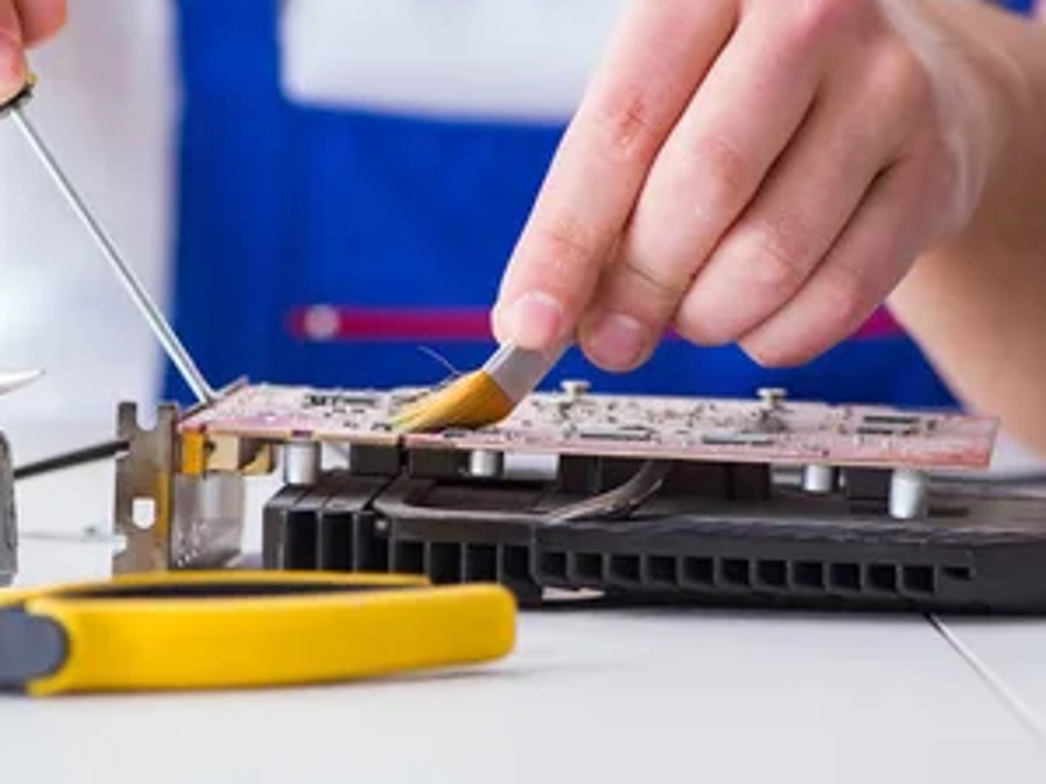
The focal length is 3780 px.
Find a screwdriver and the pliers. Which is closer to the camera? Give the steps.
Screwdriver: pixel (99, 239), depth ≈ 85.1 cm
Pliers: pixel (152, 635), depth ≈ 69.7 cm
Comparison: 69.7 < 85.1
Closer to the camera: pliers
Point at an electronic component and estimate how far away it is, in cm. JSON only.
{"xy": [613, 498], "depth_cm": 78.8}
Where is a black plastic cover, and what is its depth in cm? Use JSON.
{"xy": [704, 544], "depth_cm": 77.2}
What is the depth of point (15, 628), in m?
0.695
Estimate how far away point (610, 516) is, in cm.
78.0
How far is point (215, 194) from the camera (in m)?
1.243
